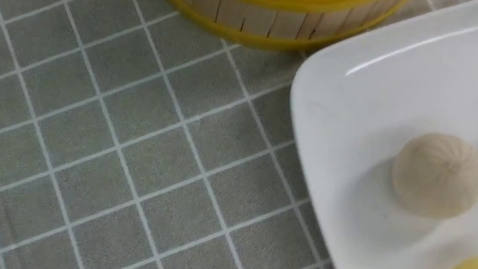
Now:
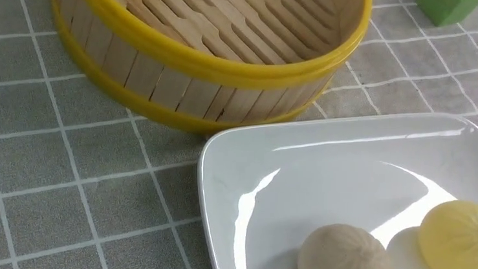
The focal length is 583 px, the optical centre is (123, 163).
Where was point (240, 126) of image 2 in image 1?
[333, 42]
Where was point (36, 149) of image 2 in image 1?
[142, 98]
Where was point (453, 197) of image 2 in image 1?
out of view
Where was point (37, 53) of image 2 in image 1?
out of view
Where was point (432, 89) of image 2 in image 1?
out of view
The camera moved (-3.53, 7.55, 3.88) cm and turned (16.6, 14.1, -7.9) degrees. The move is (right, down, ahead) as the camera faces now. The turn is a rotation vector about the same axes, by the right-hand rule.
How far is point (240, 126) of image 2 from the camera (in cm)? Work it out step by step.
Same point in image 1: (333, 42)
Lens distortion: small
Without the rotation = (333, 42) rotated by (-16.6, -14.1, 7.9) degrees = (182, 233)
Shift in y = 233 - 126 = 107 px
Pixels from centre = 233 - 163 = 70 px
Depth = (focal length * move down - pixels from centre * move ahead) / shift = (583 * 7.55 - 70 * 3.88) / 107 = (4401.65 - 271.6) / 107 = 4130.05 / 107 = 38.6 cm
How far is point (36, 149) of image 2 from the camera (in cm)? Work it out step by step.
Same point in image 1: (142, 98)
Lens distortion: small
Without the rotation = (142, 98) rotated by (-16.6, -14.1, 7.9) degrees = (-7, 262)
Shift in y = 262 - 149 = 113 px
Pixels from centre = 262 - 163 = 99 px
Depth = (focal length * move down - pixels from centre * move ahead) / shift = (583 * 7.55 - 99 * 3.88) / 113 = (4401.65 - 384.12) / 113 = 4017.53 / 113 = 35.6 cm
